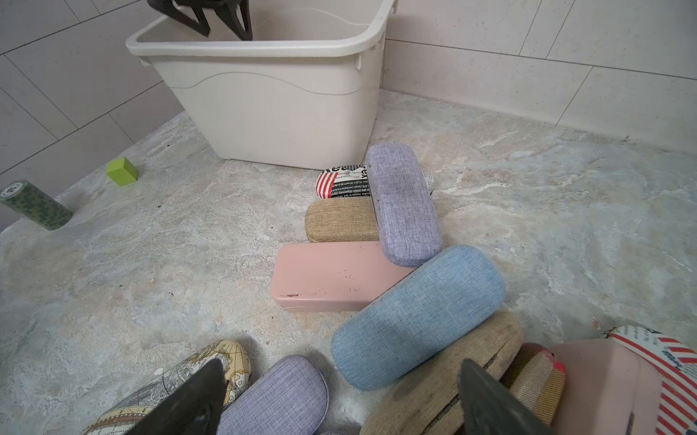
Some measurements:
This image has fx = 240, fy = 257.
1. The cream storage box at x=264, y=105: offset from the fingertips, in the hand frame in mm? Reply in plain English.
About 98 millimeters to the left, 82 millimeters up and 286 millimeters forward.
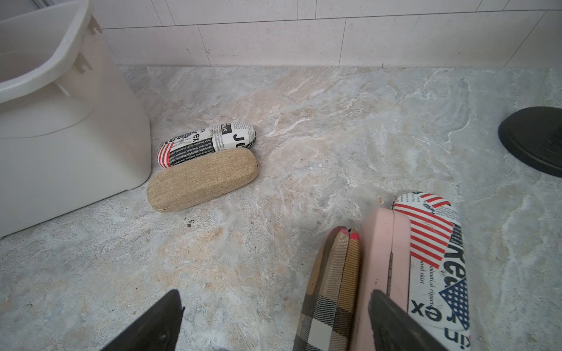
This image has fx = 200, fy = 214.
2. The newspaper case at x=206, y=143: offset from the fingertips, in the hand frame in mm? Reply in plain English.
About 105 millimeters to the left, 6 millimeters up and 240 millimeters forward.
